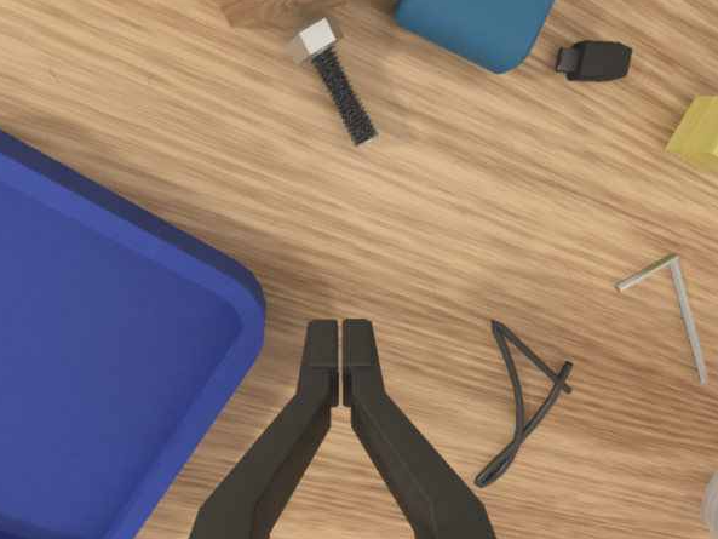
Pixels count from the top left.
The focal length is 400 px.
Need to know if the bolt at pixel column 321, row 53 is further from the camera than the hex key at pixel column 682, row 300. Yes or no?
no

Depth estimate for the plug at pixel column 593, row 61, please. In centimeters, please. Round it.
14 centimeters

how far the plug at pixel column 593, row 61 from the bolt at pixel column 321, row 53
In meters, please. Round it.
0.10 meters

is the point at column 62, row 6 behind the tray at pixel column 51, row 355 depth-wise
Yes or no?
no

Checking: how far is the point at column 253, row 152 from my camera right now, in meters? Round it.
0.14 meters

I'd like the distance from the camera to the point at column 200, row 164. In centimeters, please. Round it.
14 centimeters

